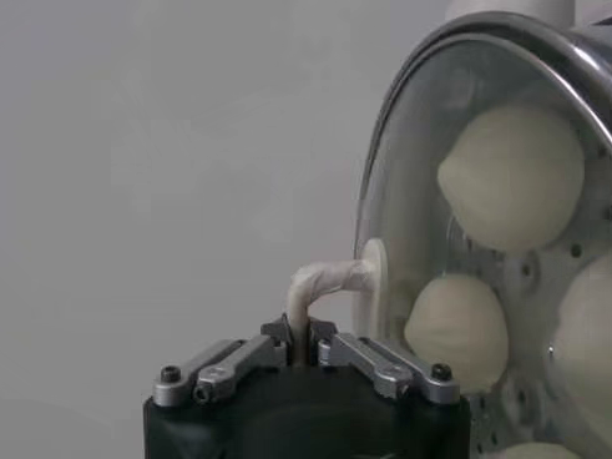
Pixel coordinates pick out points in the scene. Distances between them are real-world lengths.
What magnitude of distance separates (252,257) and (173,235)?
0.102 metres

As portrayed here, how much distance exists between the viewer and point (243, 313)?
504 millimetres

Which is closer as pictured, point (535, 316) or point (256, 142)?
point (535, 316)

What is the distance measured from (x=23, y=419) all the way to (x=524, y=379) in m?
0.521

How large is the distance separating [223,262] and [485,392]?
328 mm

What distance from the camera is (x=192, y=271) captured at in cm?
50.2

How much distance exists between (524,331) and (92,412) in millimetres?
466

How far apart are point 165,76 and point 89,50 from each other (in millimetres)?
106

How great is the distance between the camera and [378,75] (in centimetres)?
56.1

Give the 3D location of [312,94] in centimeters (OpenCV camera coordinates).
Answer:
(0.7, -17.8, 54.7)

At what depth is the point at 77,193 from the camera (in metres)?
0.495

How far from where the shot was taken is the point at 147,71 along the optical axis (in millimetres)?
523

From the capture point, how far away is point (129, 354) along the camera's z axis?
48.0 cm

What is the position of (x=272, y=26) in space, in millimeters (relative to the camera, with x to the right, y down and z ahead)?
(-46, -271, 551)

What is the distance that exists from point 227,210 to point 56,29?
1.086 feet

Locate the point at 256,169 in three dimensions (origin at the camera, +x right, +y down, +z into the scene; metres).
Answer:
(-0.065, -0.077, 0.526)

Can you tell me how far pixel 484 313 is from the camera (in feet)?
0.835

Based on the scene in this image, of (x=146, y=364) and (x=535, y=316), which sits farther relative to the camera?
(x=146, y=364)

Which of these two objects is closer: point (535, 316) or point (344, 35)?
point (535, 316)

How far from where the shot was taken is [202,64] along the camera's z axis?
1.752 ft

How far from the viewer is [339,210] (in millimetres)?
535
